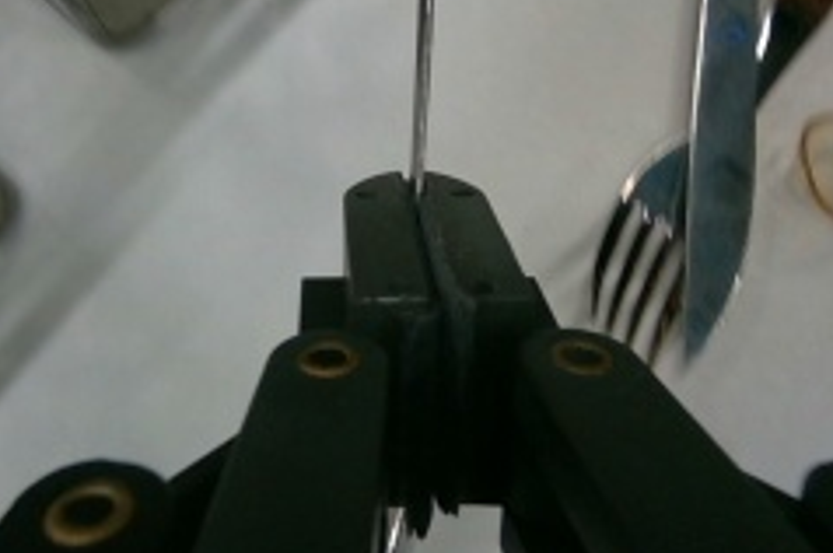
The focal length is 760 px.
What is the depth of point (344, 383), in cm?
6.9
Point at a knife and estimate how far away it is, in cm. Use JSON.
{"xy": [726, 85], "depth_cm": 18.4}
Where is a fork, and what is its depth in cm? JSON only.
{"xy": [638, 260], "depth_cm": 17.9}
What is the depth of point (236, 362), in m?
0.17
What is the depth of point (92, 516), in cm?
5.6
